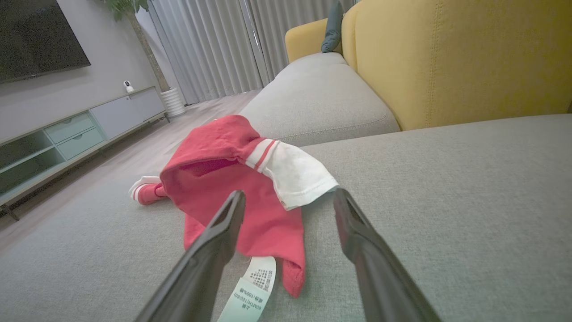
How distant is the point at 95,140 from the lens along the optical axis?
205.1 centimetres

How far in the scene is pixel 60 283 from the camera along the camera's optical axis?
0.814 ft

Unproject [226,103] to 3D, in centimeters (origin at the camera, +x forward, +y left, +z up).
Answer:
(320.0, 86.7, 109.4)

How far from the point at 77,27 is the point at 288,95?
3000 mm

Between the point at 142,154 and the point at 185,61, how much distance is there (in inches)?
92.41

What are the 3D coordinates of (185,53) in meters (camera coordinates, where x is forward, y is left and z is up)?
(3.541, 1.649, 2.050)

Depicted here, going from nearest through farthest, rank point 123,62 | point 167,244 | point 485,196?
point 485,196 < point 167,244 < point 123,62

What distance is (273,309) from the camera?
6.52 inches

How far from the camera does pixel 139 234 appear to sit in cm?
28.6

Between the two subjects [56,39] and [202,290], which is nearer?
[202,290]

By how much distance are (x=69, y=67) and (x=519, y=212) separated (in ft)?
10.701

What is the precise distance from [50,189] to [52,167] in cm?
23.0

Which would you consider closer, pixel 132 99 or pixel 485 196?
pixel 485 196

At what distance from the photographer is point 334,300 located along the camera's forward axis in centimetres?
15.9

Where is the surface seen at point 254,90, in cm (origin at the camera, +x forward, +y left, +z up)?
(366.2, 53.1, 147.6)

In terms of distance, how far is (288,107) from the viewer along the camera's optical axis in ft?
2.304

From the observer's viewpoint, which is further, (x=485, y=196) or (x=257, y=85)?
(x=257, y=85)

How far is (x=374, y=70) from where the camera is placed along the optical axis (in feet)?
2.796

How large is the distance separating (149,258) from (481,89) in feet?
2.028

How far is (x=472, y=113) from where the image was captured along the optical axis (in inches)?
17.36

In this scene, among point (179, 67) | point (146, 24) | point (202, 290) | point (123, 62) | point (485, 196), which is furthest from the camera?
point (179, 67)

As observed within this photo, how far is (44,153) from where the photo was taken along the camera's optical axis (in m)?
1.738

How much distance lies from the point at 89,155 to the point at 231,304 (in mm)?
2702
